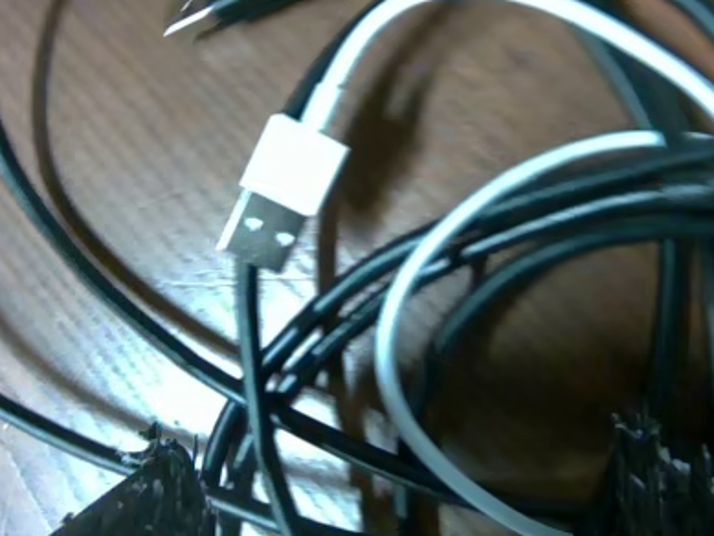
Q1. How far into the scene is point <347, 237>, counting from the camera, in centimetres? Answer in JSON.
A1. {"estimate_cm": 12.6}

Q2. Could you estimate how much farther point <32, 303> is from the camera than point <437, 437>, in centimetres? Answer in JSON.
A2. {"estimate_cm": 2.7}

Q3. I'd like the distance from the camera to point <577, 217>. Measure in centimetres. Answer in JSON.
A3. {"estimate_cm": 10.3}

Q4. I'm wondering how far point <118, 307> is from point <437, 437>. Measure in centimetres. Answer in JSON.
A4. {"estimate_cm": 7.8}

